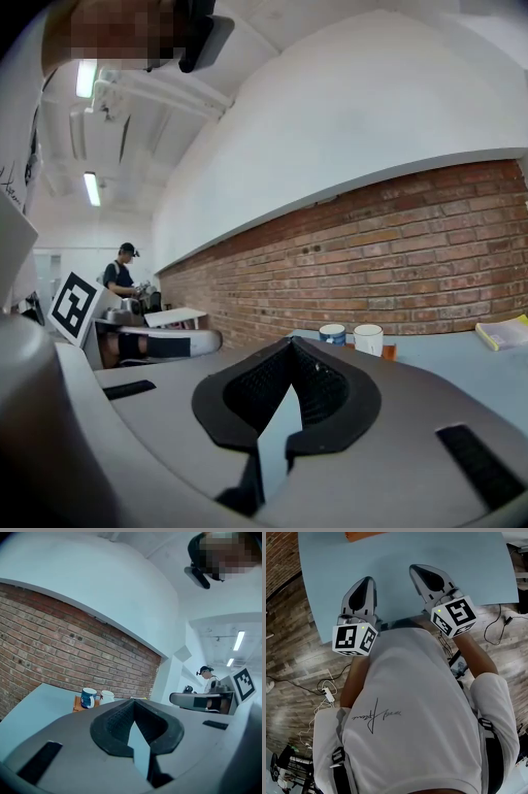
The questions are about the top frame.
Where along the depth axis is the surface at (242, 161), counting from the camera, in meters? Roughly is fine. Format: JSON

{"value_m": 0.97}

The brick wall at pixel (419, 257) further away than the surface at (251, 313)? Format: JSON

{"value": false}

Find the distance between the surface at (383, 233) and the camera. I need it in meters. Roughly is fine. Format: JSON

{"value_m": 0.52}

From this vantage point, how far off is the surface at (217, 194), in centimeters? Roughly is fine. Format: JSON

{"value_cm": 120}

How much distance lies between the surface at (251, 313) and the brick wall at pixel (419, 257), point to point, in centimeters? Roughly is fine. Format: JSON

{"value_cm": 106}

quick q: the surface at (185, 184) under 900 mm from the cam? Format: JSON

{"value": false}

